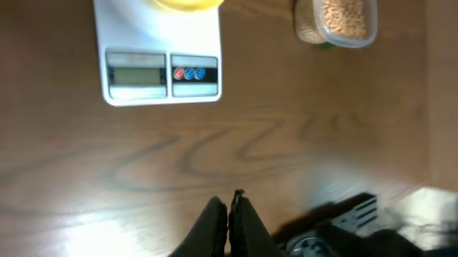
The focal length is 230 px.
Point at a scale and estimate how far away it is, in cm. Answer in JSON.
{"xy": [159, 46], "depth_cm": 28.4}
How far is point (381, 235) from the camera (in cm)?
36.4
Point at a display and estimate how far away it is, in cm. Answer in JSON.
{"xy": [127, 76], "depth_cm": 27.0}
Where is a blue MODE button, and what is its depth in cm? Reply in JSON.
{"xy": [201, 71], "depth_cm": 31.6}
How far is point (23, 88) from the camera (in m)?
0.24
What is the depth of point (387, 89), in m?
0.60
